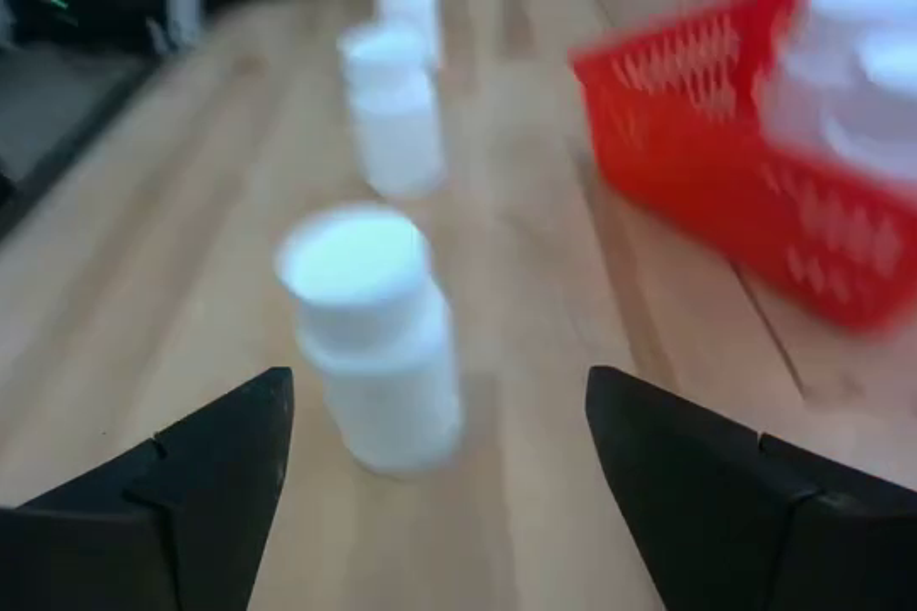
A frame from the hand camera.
The remaining forward travel before the fingers are even with the bottle at (354,262) is 3.2 centimetres.
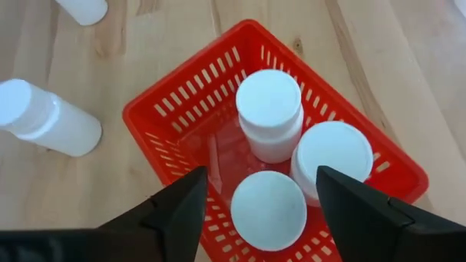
The remaining forward travel before the fingers are even with the bottle at (43,120) is 7.2 centimetres.
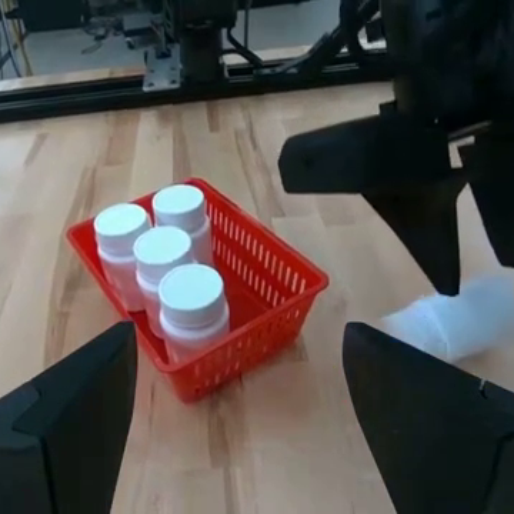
The remaining forward travel before the fingers are even with the red basket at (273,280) is 19.1 centimetres.
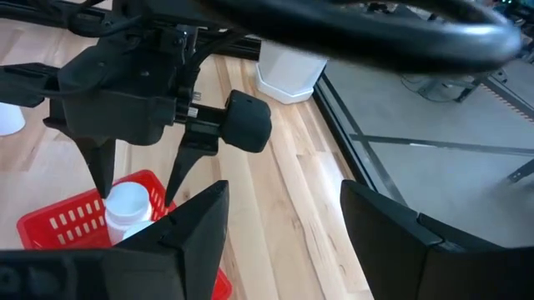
The remaining forward travel before the fingers are even with the bottle at (128,207) is 10.6 centimetres.
